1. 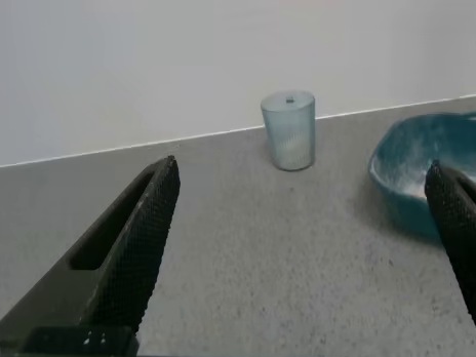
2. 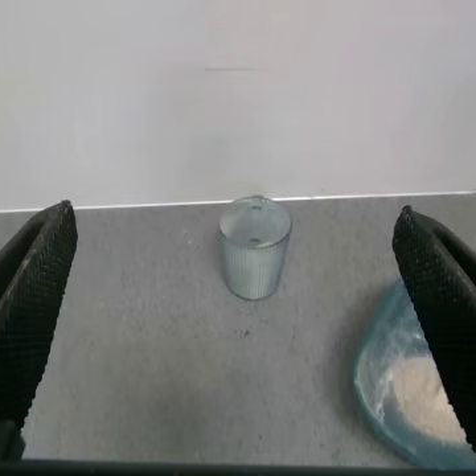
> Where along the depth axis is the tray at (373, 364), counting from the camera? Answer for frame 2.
The depth is 432 mm.
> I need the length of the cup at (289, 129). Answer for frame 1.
134 mm end to end.
